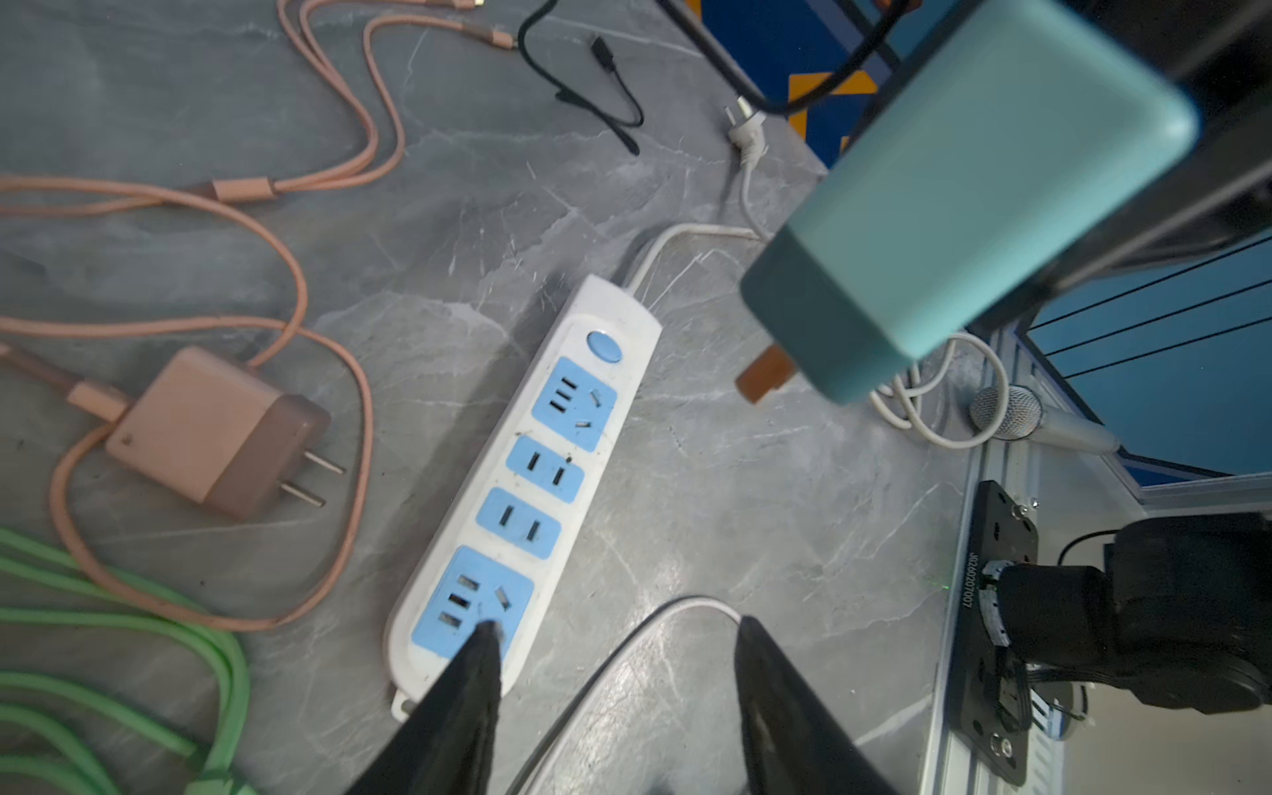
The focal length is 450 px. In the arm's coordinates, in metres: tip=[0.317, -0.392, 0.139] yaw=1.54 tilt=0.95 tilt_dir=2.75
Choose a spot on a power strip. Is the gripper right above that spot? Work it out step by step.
Power strip: pixel (492, 567)
Spot straight below the gripper: (518, 619)
Error right in the image ≈ -0.012 m
Error up in the image ≈ 0.017 m
Image right, in the arm's axes = (cos(yaw), sin(yaw)) = (cos(1.54), sin(1.54)) = (0.031, 1.000)
Image up, in the arm's axes = (-sin(yaw), cos(yaw)) = (-1.000, 0.031)
Move = error right × image right + error up × image up = -0.012 × (0.031, 1.000) + 0.017 × (-1.000, 0.031) = (-0.017, -0.011) m
Target = tip + move = (0.317, -0.392) + (-0.017, -0.011) = (0.300, -0.403) m
Length of the move = √((-0.017)² + (-0.011)²) = 0.02025 m
Lined up (within 0.02 m)? 0.02025 ≥ 0.02, so no
